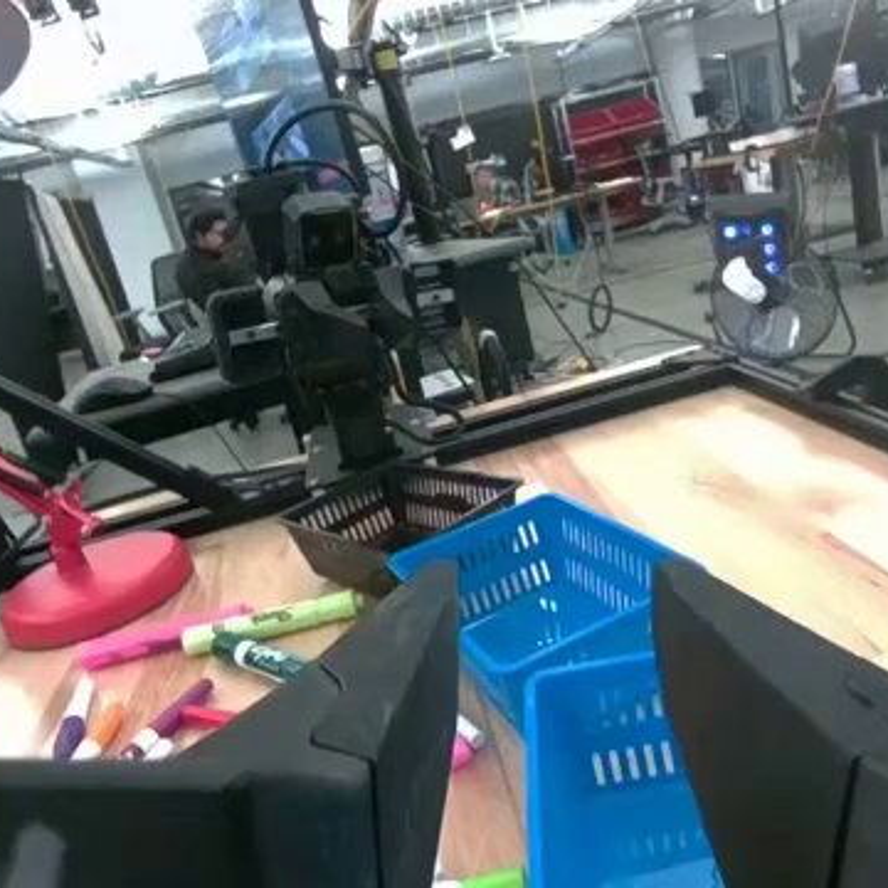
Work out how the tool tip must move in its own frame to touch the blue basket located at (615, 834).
4.0 centimeters right, then 18.9 centimeters down, then 13.8 centimeters forward.
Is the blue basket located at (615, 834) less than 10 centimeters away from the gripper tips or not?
Nope.
